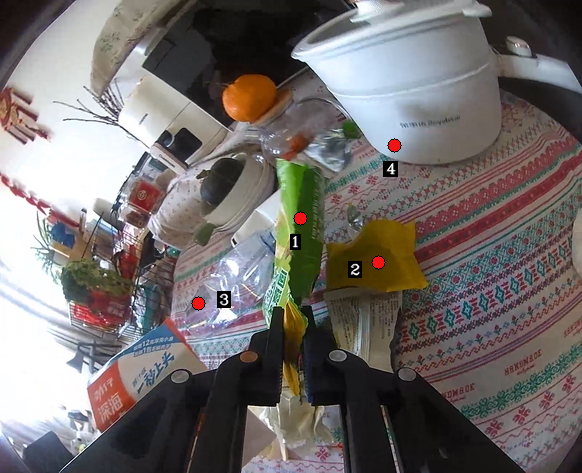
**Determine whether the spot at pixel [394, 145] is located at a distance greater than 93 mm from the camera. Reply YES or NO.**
YES.

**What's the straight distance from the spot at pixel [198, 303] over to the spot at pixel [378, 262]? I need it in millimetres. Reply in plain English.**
The 3D distance between the spot at pixel [198, 303] and the spot at pixel [378, 262] comes to 271 mm.

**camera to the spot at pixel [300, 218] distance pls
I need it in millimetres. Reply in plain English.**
Relative to the camera, the spot at pixel [300, 218] sits at a depth of 104 mm.

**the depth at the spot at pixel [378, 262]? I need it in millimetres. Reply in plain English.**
The photo places the spot at pixel [378, 262] at a depth of 172 mm.

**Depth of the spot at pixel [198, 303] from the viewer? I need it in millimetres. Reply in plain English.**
The photo places the spot at pixel [198, 303] at a depth of 320 mm.

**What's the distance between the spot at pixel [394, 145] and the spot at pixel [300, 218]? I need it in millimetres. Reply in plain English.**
The distance separating the spot at pixel [394, 145] and the spot at pixel [300, 218] is roughly 181 mm.

